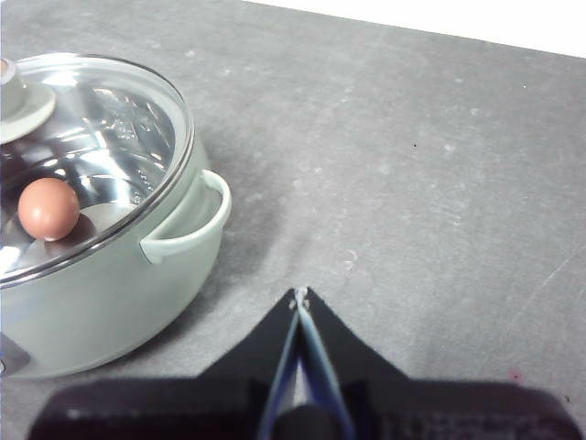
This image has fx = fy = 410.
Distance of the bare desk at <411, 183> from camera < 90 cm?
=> Yep
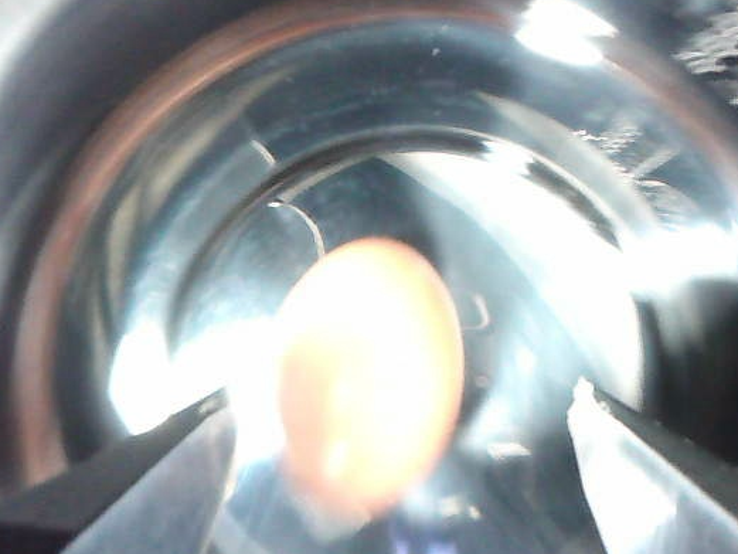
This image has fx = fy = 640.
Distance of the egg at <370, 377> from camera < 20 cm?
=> Yep
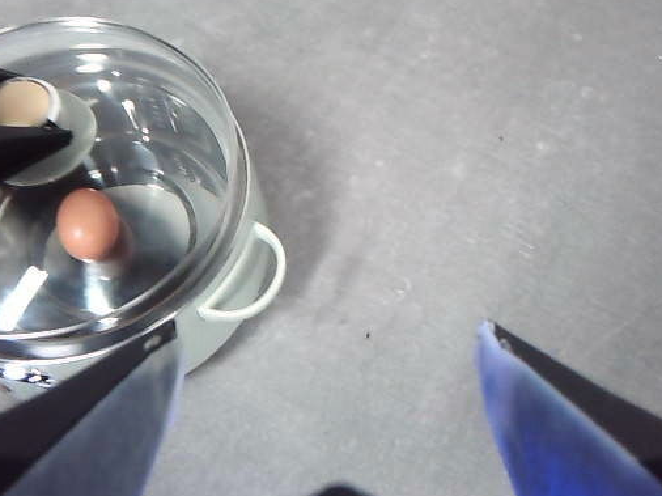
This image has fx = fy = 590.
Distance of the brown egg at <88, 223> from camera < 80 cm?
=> Yep
